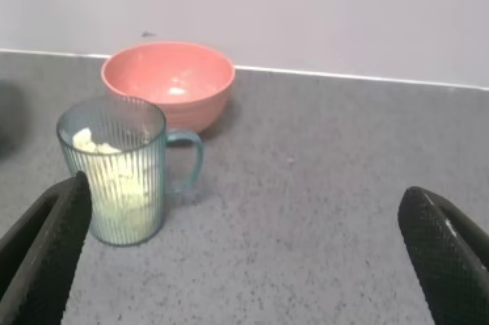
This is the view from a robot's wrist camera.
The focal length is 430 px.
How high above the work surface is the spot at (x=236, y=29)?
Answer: about 56 mm
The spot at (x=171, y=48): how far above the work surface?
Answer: about 70 mm
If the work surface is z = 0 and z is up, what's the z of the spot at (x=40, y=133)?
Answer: about 0 mm
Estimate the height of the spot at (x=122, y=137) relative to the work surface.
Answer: about 72 mm
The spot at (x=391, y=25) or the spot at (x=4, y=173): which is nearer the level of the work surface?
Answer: the spot at (x=4, y=173)
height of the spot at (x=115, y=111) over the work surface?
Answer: about 97 mm
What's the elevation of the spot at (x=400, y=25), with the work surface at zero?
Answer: about 77 mm
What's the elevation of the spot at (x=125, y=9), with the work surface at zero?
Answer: about 74 mm
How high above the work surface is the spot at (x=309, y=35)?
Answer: about 54 mm
